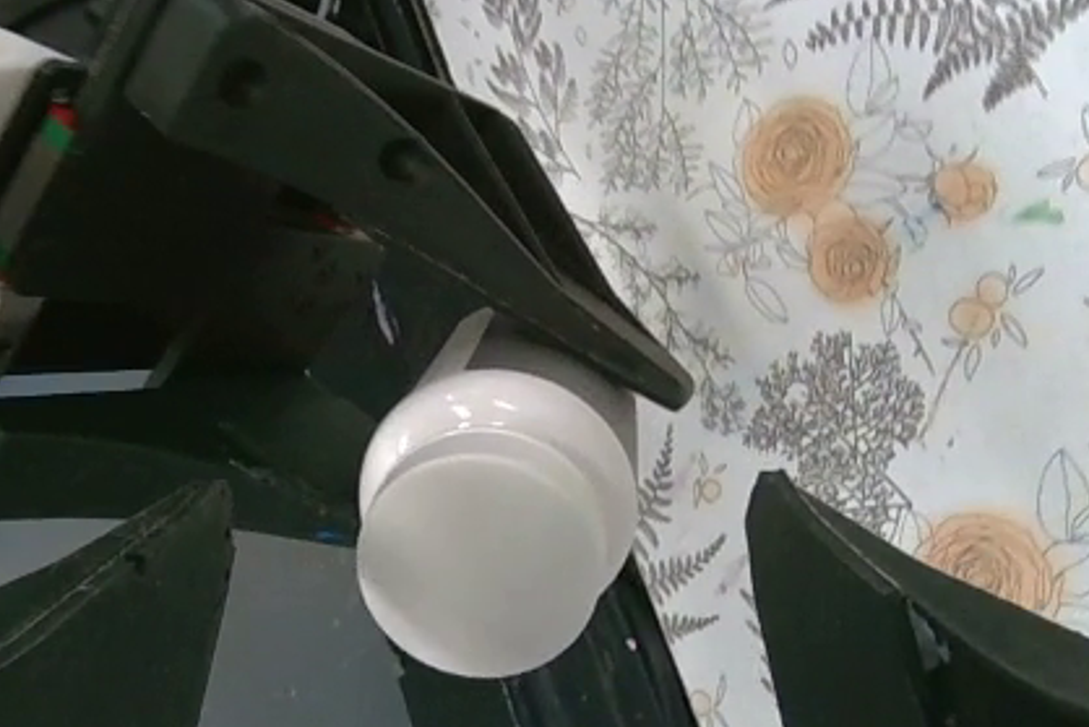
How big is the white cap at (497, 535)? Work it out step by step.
True span ≈ 5.1 cm
Opposite edges: (497, 371), (497, 676)
Apparent span = 676 - 371 = 305 px
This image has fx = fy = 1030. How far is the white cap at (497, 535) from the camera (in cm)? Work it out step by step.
Depth = focal length * true span / apparent span = 1030 * 5.1 / 305 = 17.2 cm
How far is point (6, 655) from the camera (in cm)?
8.3
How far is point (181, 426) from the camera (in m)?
0.20
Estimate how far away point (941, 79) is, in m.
0.31
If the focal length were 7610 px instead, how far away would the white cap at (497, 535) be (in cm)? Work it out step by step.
Depth = focal length * true span / apparent span = 7610 * 5.1 / 305 = 127.2 cm
